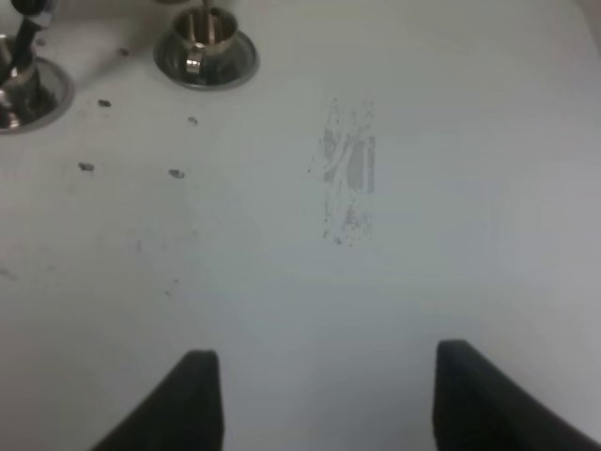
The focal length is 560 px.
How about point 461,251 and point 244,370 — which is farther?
point 461,251

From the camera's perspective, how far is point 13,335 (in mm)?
385

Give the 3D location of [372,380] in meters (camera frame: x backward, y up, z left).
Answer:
(-0.389, -0.103, -0.050)

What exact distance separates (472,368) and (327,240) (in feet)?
1.16

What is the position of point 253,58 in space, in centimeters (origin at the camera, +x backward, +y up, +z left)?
(-57.8, 17.3, 4.7)

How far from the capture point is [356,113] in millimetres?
550

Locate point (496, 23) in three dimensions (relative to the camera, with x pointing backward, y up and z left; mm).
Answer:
(-663, 239, -229)

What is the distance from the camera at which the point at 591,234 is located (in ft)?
1.59

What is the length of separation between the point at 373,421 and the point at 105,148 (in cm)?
31.5

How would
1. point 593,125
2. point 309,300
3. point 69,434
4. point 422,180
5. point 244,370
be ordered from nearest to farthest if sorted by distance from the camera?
point 69,434, point 244,370, point 309,300, point 422,180, point 593,125

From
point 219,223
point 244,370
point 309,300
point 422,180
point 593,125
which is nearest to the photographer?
point 244,370

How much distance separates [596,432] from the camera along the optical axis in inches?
14.97

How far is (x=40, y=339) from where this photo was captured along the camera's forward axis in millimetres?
385

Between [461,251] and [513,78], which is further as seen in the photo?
[513,78]

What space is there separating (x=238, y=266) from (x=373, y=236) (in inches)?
4.48

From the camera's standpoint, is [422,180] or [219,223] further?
[422,180]

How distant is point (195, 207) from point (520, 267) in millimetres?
267

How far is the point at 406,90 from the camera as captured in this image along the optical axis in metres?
0.58

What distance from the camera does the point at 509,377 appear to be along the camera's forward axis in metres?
0.40

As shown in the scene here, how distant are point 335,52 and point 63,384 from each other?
0.42 m

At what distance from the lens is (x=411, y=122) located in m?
0.55

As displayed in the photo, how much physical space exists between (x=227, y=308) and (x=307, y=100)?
241mm

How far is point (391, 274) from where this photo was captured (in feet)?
1.45
